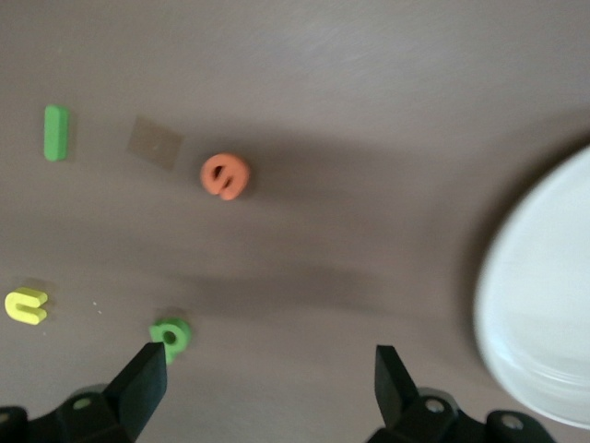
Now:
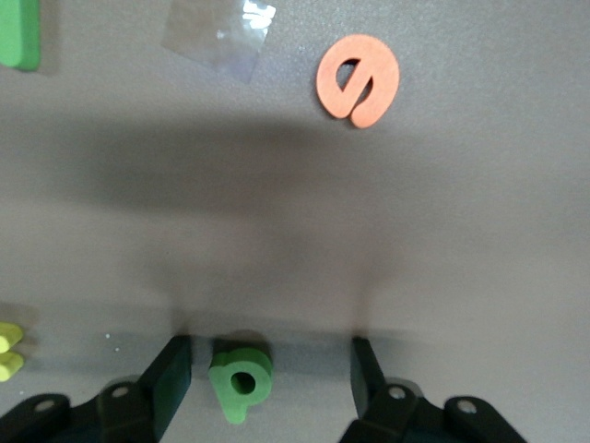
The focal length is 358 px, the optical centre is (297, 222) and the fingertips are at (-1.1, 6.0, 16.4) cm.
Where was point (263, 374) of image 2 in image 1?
[181, 333]
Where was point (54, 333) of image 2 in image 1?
[65, 299]
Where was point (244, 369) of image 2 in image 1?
[170, 329]
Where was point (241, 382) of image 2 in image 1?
[169, 337]
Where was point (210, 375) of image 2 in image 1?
[150, 330]
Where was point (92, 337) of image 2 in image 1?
[86, 303]
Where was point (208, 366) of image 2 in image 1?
[152, 326]
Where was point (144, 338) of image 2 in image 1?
[115, 306]
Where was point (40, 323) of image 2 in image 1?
[57, 293]
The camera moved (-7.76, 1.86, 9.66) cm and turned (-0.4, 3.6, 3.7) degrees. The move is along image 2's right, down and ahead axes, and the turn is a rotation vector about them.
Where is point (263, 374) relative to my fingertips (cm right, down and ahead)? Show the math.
In image 1: (181, 333)
Lens distortion: small
Corrected for the turn = (181, 333) rotated by (0.4, -3.6, -3.7) degrees = (163, 341)
Disparity in x = 163 - 263 = -100 px
Pixels from centre = 163 - 297 = -134 px
Depth = (focal length * move right - pixels from centre * move ahead) / disparity = (358 * (-7.76) - (-134) * 9.66) / (-100) = (-2778.08 - (-1294.44)) / (-100) = -1483.64 / (-100) = 14.8 cm
Right of the camera = (x - centre x) * depth / focal length = (263 - 297) * 14.8 / 358 = -1.4 cm
Down from the camera = (y - centre y) * depth / focal length = (374 - 222) * 14.8 / 358 = 6.3 cm
Offset = (right, down, depth) - fingertips = (-1.4, 6.3, 14.8) - (-1.1, 6.0, 16.4) = (-0.3, 0.3, -1.6) cm
Would the fingertips close on that exact spot? yes
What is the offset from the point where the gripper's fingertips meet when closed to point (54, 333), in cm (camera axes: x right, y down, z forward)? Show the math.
In image 1: (65, 299)
Lens distortion: small
Corrected for the turn = (65, 299) rotated by (0.4, -3.6, -3.7) degrees = (38, 316)
Disparity in y = 316 - 333 = -17 px
Pixels from centre = 316 - 222 = 94 px
Depth = (focal length * move down - pixels from centre * move ahead) / disparity = (358 * 1.86 - 94 * 9.66) / (-17) = (665.88 - 908.04) / (-17) = -242.16 / (-17) = 14.2 cm
Right of the camera: about -9.8 cm
Down from the camera: about 4.4 cm
Offset = (right, down, depth) - fingertips = (-9.8, 4.4, 14.2) - (-1.1, 6.0, 16.4) = (-8.7, -1.6, -2.2) cm
Would the fingertips close on that exact spot? no
